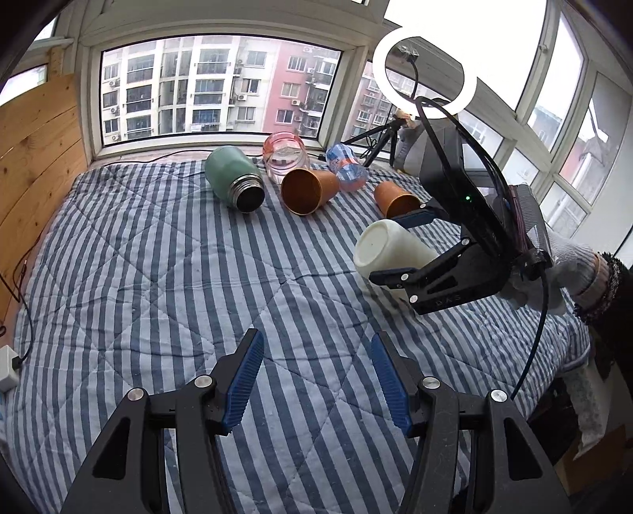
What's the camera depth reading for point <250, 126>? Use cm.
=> 57.0
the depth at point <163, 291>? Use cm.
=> 22.8
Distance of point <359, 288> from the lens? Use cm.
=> 30.4
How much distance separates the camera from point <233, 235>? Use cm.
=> 31.4
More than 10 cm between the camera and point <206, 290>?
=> Yes
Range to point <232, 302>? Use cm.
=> 24.5
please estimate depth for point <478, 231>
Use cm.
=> 13.2
